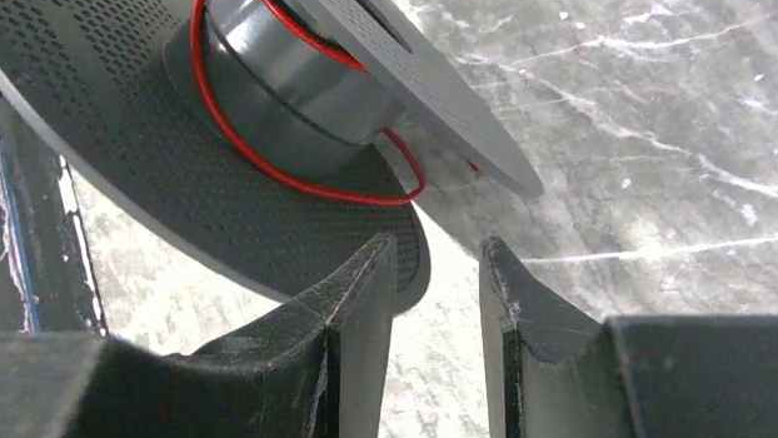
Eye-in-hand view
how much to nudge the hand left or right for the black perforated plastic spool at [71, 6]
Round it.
Left: 12 cm

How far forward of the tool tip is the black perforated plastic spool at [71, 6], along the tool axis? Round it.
7 cm

